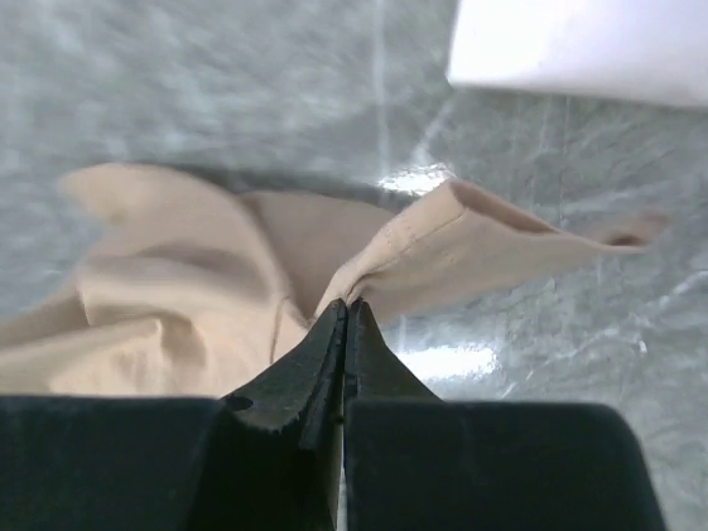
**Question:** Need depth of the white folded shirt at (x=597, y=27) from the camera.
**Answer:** 25.7 cm from the camera.

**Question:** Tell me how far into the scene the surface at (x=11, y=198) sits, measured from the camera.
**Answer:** Around 52.2 cm.

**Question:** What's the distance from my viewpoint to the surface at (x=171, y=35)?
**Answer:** About 40.4 cm from the camera.

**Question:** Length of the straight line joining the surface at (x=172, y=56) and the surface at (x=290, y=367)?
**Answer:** 39.3 cm

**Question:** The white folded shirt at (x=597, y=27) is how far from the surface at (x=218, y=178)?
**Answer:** They're about 29.2 cm apart.

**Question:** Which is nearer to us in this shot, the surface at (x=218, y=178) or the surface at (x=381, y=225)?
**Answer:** It's the surface at (x=381, y=225).

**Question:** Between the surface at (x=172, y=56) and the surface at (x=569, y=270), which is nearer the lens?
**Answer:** Looks like the surface at (x=569, y=270).

